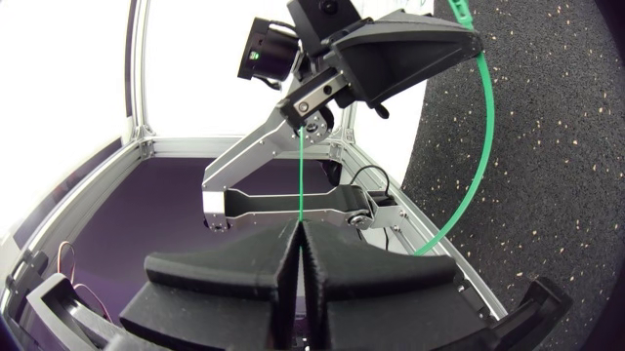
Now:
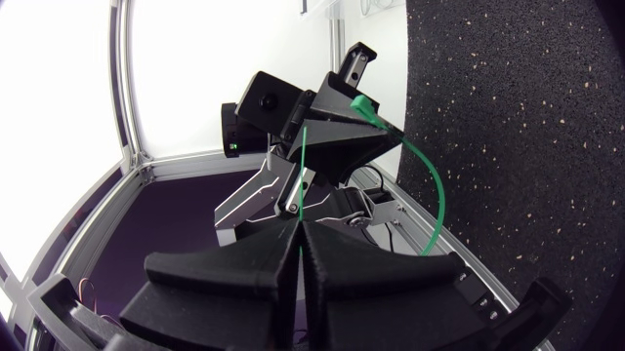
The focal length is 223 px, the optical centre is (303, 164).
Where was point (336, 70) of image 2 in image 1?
hidden
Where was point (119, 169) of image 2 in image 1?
[120, 139]
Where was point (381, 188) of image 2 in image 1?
[385, 192]
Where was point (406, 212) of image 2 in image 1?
[408, 218]
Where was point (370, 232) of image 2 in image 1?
[366, 237]
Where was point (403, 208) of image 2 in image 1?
[406, 214]
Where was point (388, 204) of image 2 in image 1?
[390, 208]
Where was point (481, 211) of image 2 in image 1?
[486, 224]
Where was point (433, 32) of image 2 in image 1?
hidden
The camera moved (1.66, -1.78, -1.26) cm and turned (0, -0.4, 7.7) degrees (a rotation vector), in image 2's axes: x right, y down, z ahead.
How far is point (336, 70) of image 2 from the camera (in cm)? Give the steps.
In image 1: hidden, so can't triangulate
Depth ≈ 70.0 cm
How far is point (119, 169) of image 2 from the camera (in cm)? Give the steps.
In image 1: (120, 139)
Lens distortion: too large to triangulate
Depth ≈ 56.5 cm
